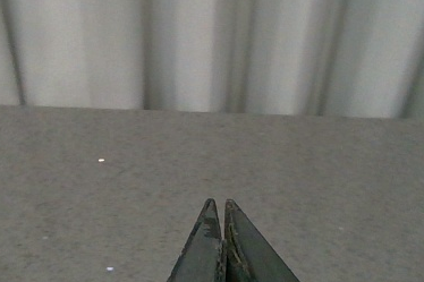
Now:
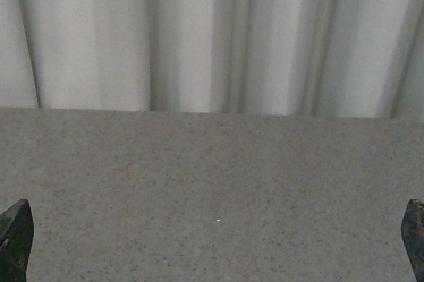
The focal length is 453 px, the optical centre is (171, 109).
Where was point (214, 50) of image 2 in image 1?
[215, 44]
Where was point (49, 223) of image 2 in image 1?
[29, 244]
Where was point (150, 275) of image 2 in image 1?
out of view
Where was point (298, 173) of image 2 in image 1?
[307, 184]
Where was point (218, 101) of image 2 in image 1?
[218, 98]
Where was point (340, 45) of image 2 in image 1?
[353, 39]
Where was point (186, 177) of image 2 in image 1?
[183, 188]
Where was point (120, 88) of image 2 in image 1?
[111, 85]
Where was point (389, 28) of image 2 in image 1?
[408, 22]
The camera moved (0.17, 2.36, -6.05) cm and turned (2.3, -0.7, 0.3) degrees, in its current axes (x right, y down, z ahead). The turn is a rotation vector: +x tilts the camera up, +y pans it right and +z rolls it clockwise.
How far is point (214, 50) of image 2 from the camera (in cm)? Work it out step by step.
In image 1: (215, 44)
Lens distortion: small
Without the rotation = (215, 44) rotated by (-2.3, 0.7, -0.3) degrees = (220, 62)
Parallax in y = 62 − 50 = 12 px
Pixels from centre = 62 − 109 = -47 px
Depth = (focal length × move down − pixels from centre × move ahead) ÷ parallax = (453 × 2.36 − (-47) × (-6.05)) ÷ 12 = (1069.08 − 284.35) ÷ 12 = 784.73 ÷ 12 = 65.4 cm
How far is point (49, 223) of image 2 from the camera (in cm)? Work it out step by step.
In image 1: (29, 244)
Lens distortion: small
Without the rotation = (29, 244) rotated by (-2.3, 0.7, -0.3) degrees = (34, 264)
Parallax in y = 264 − 223 = 41 px
Pixels from centre = 264 − 109 = 155 px
Depth = (focal length × move down − pixels from centre × move ahead) ÷ parallax = (453 × 2.36 − 155 × (-6.05)) ÷ 41 = (1069.08 − (-937.75)) ÷ 41 = 2006.83 ÷ 41 = 48.9 cm
